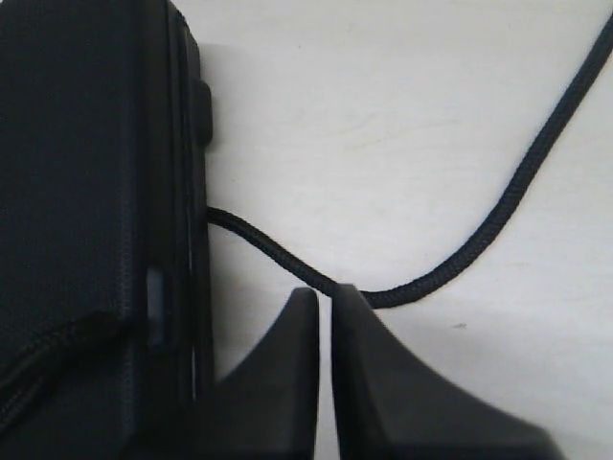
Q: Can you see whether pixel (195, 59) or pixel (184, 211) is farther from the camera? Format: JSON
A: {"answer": "pixel (195, 59)"}
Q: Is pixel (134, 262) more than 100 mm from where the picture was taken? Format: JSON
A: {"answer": true}
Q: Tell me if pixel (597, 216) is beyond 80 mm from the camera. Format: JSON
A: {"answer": true}
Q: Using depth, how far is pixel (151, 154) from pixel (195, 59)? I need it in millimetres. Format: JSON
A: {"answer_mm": 70}
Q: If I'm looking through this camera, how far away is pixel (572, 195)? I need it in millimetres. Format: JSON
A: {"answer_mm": 183}
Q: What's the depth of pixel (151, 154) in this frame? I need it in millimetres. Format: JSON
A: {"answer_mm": 173}
